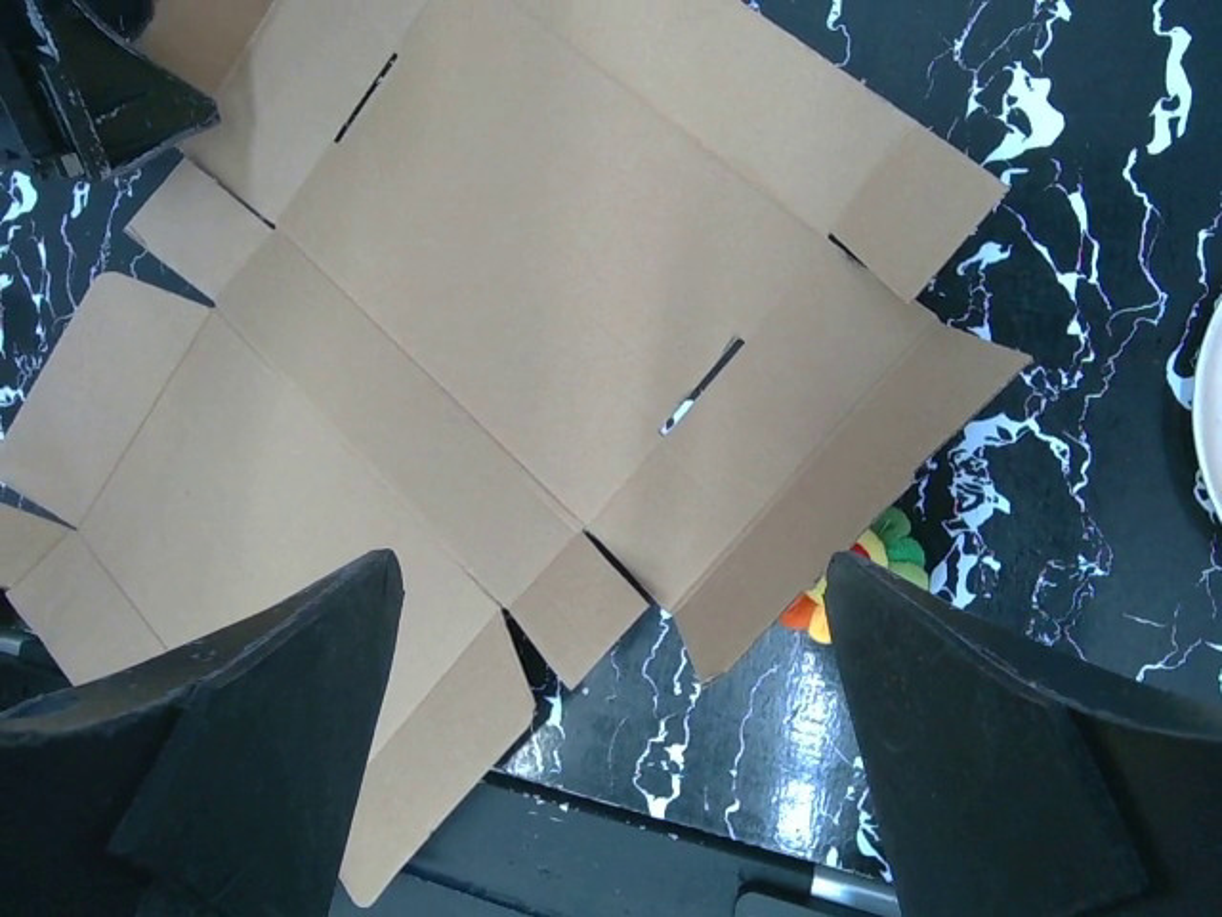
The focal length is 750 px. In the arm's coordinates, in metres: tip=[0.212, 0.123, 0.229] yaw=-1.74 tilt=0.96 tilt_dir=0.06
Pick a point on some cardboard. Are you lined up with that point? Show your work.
Cardboard: pixel (569, 218)
Going straight down, the gripper lands at: (752, 529)
Error right in the image ≈ -0.091 m
Error up in the image ≈ 0.158 m
Image right, in the arm's axes = (cos(yaw), sin(yaw)) = (cos(-1.74), sin(-1.74)) = (-0.168, -0.986)
Image up, in the arm's axes = (-sin(yaw), cos(yaw)) = (0.986, -0.168)
Move = error right * image right + error up * image up = -0.091 * (-0.168, -0.986) + 0.158 * (0.986, -0.168) = (0.171, 0.063) m
Goal = tip + move = (0.212, 0.123) + (0.171, 0.063) = (0.383, 0.186) m
Distance to move = sqrt(0.171^2 + 0.063^2) = 0.182 m
Lined up (within 0.02 m)? 0.182 >= 0.02, so no
